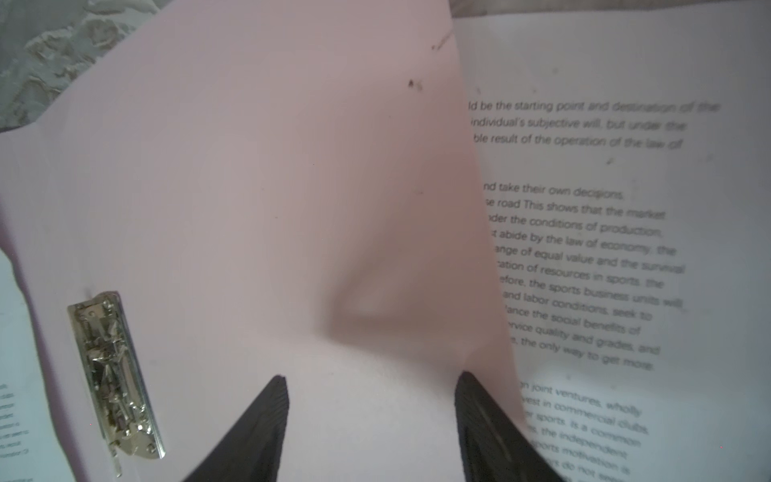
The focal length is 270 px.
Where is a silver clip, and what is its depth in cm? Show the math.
Position in the image: (113, 377)
Endpoints: (91, 299), (137, 455)
Span in the image = √((137 - 91)² + (455 - 299)²) = 163 px
Real span ≈ 9.8 cm
Depth = focal length · real span / span in the image = 270 · 9.8 / 163 = 16.2 cm
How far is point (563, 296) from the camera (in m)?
0.107
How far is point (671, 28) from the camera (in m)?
0.089
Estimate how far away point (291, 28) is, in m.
0.114
